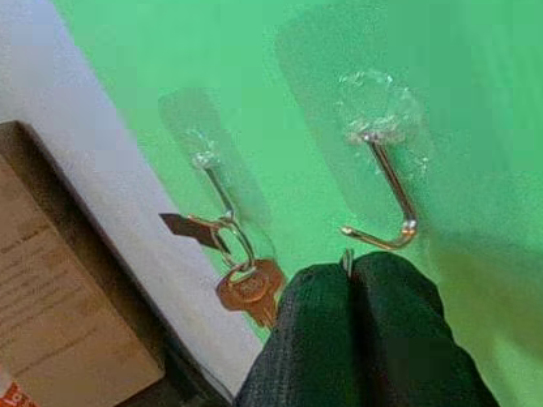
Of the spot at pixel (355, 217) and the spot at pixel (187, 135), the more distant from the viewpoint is the spot at pixel (187, 135).
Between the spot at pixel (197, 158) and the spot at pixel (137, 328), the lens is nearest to the spot at pixel (197, 158).
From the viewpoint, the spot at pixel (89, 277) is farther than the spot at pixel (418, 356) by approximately 24 inches.
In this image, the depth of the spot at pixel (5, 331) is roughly 27 inches.
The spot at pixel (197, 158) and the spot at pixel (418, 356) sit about 6 inches from each other.
